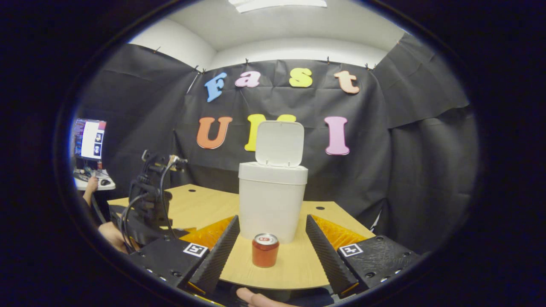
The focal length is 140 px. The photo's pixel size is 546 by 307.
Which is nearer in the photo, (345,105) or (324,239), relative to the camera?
(324,239)

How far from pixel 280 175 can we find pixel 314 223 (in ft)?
0.79

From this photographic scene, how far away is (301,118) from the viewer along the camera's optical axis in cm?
92.0

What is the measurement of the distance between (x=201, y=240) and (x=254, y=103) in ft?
3.50

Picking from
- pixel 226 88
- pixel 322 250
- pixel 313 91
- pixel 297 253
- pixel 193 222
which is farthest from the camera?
pixel 226 88

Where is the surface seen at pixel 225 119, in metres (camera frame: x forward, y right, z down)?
(1.003, -0.398, -0.355)

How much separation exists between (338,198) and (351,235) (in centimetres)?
87.2

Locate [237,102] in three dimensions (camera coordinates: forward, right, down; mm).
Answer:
(1003, -302, -511)

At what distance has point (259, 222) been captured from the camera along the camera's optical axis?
0.38m

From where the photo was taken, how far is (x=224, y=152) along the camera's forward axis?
38.21 inches

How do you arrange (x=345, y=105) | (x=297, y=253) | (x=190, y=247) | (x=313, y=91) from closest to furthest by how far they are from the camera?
(x=190, y=247) < (x=297, y=253) < (x=345, y=105) < (x=313, y=91)

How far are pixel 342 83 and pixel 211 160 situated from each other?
4.100 feet

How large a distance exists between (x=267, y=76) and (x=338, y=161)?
3.254ft

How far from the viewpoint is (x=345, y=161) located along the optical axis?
2.718 ft

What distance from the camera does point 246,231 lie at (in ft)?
1.27

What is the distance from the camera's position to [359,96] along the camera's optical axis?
0.79 m

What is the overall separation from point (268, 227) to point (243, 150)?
68.9 centimetres

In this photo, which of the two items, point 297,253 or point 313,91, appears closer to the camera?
point 297,253

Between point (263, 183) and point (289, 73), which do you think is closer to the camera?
point (263, 183)

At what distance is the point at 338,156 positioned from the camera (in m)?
0.84

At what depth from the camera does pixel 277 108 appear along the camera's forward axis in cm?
96.0

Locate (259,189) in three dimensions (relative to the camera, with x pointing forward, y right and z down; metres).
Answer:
(0.370, -0.042, 0.097)

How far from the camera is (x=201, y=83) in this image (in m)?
1.07
